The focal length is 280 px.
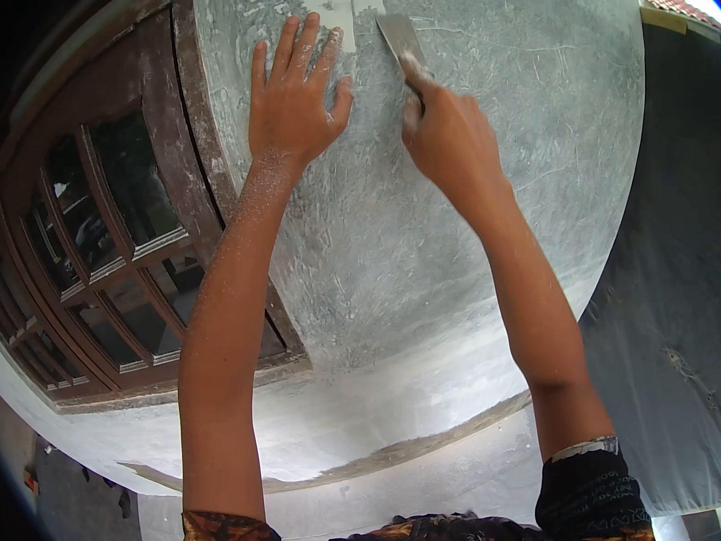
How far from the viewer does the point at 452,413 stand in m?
0.93

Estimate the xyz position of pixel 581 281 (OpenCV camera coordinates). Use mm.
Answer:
(654, 30, 630)

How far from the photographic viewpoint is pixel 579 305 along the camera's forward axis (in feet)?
2.35

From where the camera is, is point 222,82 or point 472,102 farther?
point 222,82

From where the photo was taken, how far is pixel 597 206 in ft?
1.52

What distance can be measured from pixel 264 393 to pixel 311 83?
55.3cm

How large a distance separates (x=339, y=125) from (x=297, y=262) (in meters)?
0.19

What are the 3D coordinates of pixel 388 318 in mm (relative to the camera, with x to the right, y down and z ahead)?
(49, 85, 483)

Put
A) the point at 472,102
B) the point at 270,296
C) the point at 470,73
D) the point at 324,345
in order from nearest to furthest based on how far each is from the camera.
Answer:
the point at 472,102 → the point at 470,73 → the point at 270,296 → the point at 324,345

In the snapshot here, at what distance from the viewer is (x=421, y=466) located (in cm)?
121.1

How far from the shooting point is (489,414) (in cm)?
114.0

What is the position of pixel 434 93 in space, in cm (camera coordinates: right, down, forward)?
(5.8, -14.9, 19.1)

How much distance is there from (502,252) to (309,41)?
0.875ft

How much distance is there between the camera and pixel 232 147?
263 mm

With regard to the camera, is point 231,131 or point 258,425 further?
point 258,425

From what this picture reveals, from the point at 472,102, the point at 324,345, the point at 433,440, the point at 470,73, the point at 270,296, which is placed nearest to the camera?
the point at 472,102

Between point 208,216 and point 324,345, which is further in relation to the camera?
point 324,345

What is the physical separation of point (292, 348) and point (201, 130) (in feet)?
1.34

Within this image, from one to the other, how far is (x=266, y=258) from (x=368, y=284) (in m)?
0.21

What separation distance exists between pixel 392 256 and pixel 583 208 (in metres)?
0.46

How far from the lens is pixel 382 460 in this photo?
111.6 centimetres

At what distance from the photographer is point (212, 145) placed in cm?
27.8

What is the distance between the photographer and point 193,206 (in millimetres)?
315
